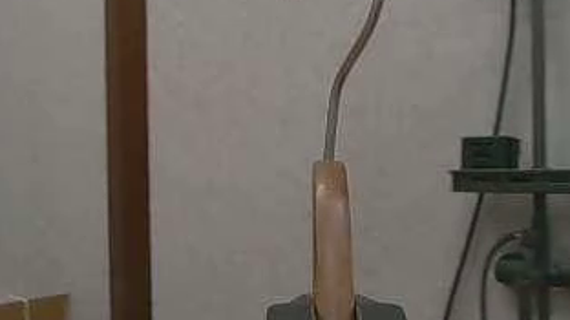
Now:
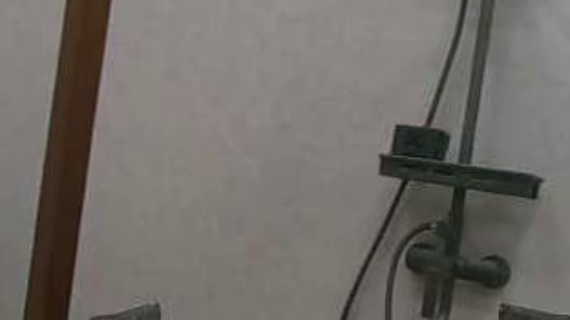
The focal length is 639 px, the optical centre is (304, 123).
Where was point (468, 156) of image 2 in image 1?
[542, 159]
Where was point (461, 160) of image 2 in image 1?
[535, 164]
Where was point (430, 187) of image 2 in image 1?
[507, 197]
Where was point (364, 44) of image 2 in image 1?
[417, 60]
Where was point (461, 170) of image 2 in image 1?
[536, 176]
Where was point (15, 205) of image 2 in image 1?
[107, 266]
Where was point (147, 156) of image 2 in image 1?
[222, 202]
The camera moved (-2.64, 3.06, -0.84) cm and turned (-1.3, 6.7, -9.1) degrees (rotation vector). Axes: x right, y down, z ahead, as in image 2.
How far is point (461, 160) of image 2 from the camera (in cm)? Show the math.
Same point in image 1: (535, 164)
Lens distortion: small
Without the rotation = (535, 164) rotated by (1.3, -6.7, 9.1) degrees = (446, 177)
Shift in y = 177 - 160 = 17 px
Pixels from centre = 177 - 123 = 54 px
Depth = (focal length * move down - pixels from centre * move ahead) / shift = (639 * 3.06 - 54 * (-0.84)) / 17 = (1955.34 - (-45.36)) / 17 = 2000.7 / 17 = 117.7 cm
